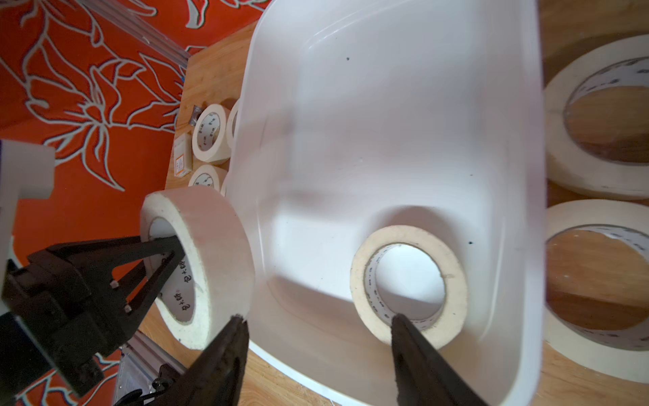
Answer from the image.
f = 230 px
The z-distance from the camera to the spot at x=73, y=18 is twenty inches.
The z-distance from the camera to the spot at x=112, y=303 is six inches.
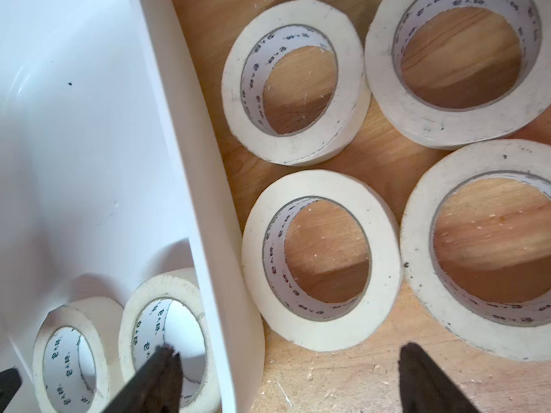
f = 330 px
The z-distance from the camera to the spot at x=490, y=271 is nine inches.
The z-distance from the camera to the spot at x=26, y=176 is eighteen inches.
